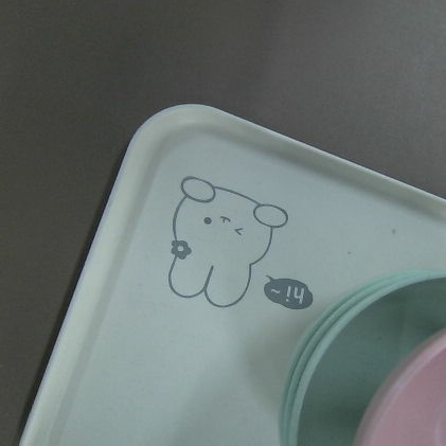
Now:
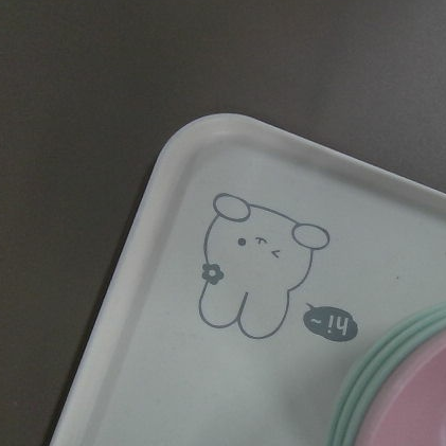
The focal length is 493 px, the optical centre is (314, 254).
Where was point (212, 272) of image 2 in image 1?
[180, 248]
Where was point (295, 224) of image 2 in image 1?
[256, 204]
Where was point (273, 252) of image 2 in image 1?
[237, 230]
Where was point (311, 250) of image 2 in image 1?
[271, 228]
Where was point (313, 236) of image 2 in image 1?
[272, 216]
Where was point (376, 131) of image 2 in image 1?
[331, 120]
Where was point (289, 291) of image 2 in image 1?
[251, 265]
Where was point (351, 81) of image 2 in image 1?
[308, 73]
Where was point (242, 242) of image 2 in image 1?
[207, 220]
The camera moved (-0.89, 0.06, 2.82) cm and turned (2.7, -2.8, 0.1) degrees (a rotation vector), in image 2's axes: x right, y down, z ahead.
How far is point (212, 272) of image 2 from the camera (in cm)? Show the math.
Match in image 1: (180, 248)
Lens distortion: small
Without the rotation = (180, 248) rotated by (-2.7, 2.8, -0.1) degrees = (206, 271)
Parallax in x = 206 - 212 = -6 px, too small to triangulate
Depth by eye: about 23.2 cm
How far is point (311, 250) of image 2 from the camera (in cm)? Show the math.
Match in image 1: (271, 228)
Lens distortion: small
Without the rotation = (271, 228) rotated by (-2.7, 2.8, -0.1) degrees = (295, 251)
Parallax in x = 295 - 311 = -16 px
Pixels from centre = 295 - 314 = -19 px
Depth = (focal length * move right - pixels from centre * move ahead) / parallax = (493 * (-0.89) - (-19) * 2.82) / (-16) = (-438.77 - (-53.58)) / (-16) = -385.19 / (-16) = 24.1 cm
